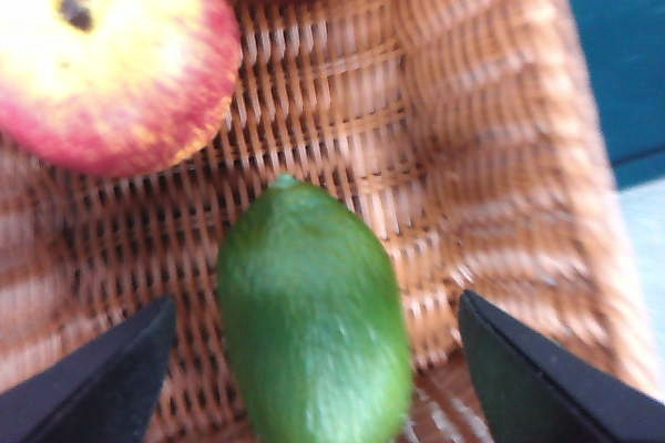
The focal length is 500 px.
Question: In 'from the camera, the dark-green avocado seen at (316,336) is on the ___ of the red apple seen at (100,52)', which option is incorrect, right or left?
Options: right | left
Answer: left

Question: A card covers exactly one half of the image, left or right. Which half must it be if the red apple seen at (100,52) is hidden?
Options: left | right
Answer: left

